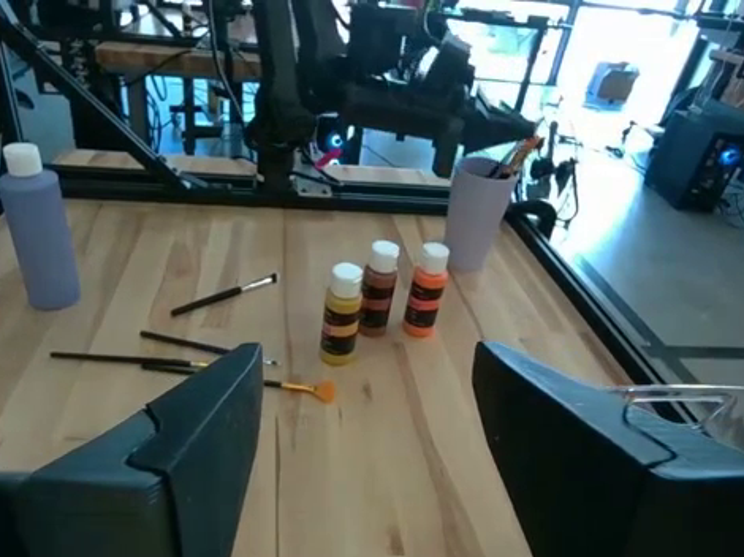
When the purple cup is pulled away from the tall purple bottle at (29, 182), which side of the purple cup goes last, left or right?
A. right B. left
Answer: B.
In pixel coordinates, is x of the tall purple bottle at (29, 182) minus x of the purple cup negative or positive?
A. negative B. positive
Answer: A.
